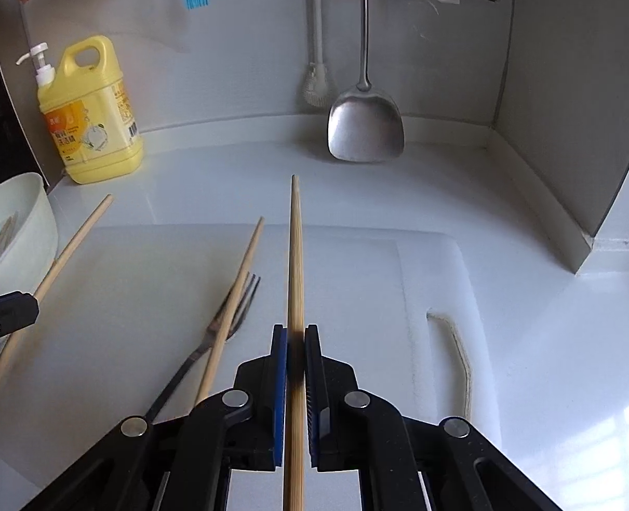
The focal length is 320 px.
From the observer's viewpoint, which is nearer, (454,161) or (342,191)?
(342,191)

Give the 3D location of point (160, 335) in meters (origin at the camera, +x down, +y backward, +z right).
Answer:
(0.059, -0.211, -0.113)

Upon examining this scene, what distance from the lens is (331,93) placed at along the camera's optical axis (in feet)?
1.29

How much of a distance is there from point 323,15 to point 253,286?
13.60 inches

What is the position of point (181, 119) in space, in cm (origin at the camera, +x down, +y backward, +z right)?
(-21.0, -42.8, -20.1)

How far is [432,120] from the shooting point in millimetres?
421

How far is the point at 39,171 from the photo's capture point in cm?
38.0

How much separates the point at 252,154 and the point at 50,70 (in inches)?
13.37

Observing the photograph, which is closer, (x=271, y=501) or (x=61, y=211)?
(x=271, y=501)

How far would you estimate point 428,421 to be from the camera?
0.557 ft

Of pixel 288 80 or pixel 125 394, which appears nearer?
pixel 125 394

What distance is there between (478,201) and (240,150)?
12.65 inches

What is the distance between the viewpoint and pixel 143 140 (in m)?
0.43

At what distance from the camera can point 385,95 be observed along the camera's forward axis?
34.8 centimetres

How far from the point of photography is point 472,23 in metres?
0.32

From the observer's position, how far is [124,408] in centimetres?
17.0

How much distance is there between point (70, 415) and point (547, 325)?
0.39 meters
